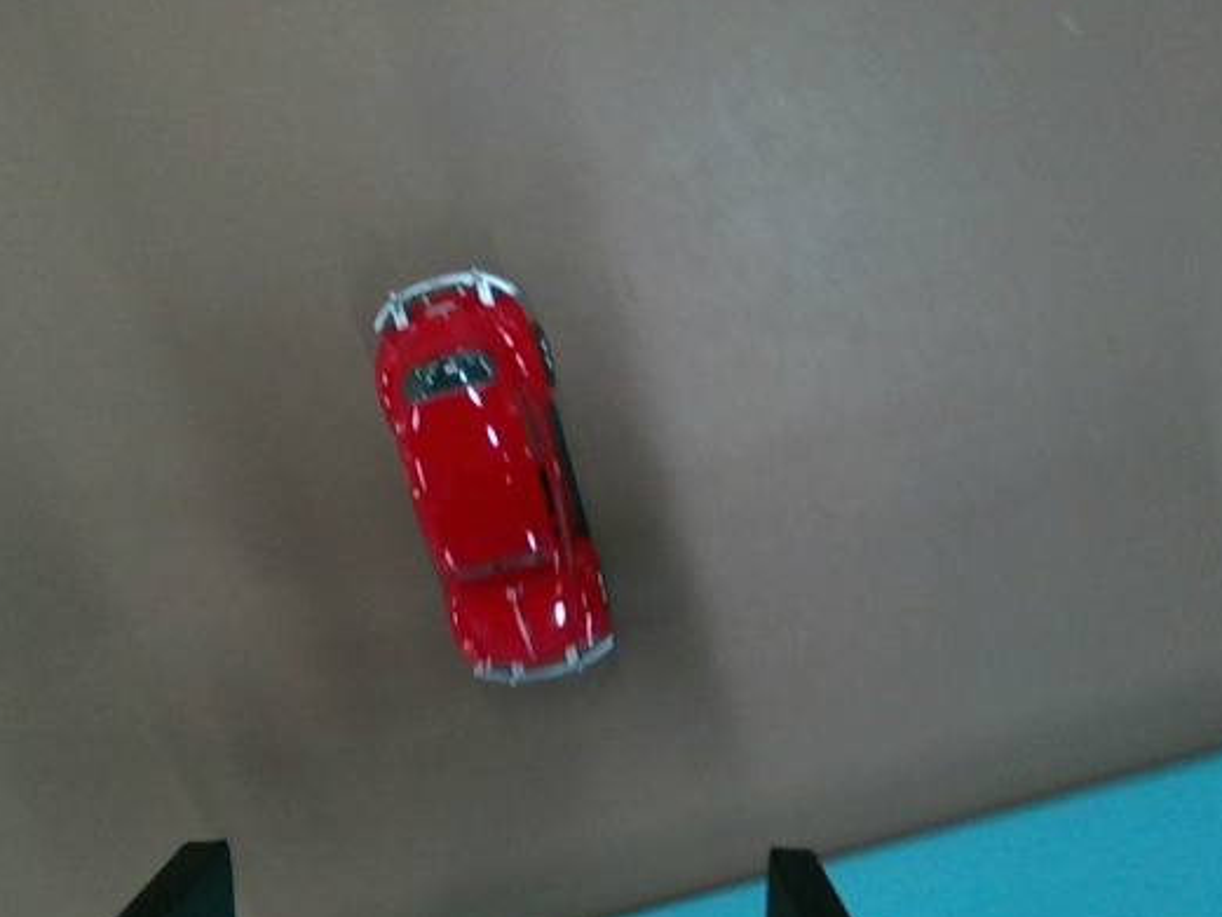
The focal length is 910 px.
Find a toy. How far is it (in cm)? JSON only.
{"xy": [465, 374], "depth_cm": 22.7}
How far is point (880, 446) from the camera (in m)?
0.258
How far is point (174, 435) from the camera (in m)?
0.268
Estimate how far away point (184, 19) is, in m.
0.239
